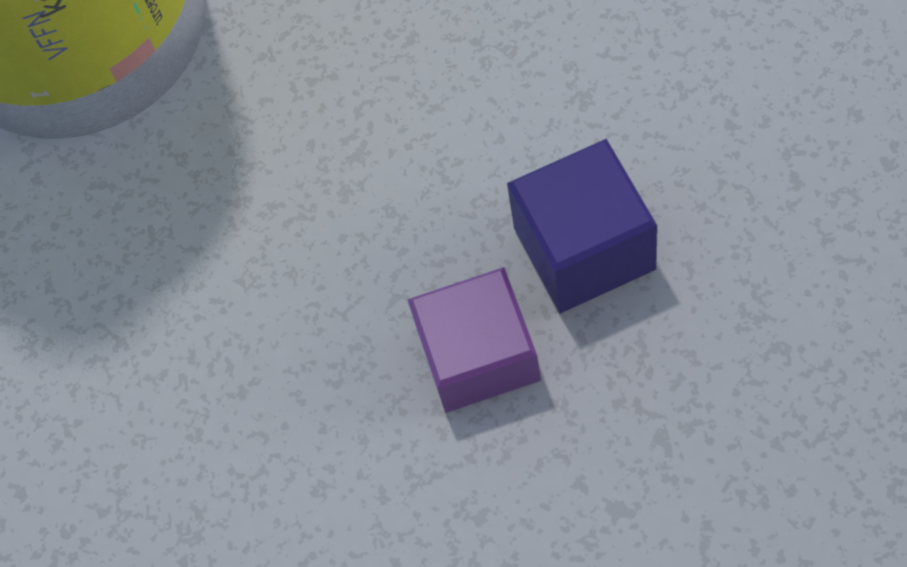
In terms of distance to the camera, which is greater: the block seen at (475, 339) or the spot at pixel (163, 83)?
spot at pixel (163, 83)
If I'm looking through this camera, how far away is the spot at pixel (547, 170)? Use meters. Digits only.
0.322
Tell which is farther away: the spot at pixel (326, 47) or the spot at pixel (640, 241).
spot at pixel (326, 47)
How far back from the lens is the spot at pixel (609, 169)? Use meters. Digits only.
0.320
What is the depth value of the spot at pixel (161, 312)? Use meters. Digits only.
0.343
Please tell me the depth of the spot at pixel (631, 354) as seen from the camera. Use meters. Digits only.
0.327
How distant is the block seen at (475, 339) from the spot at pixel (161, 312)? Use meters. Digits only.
0.075
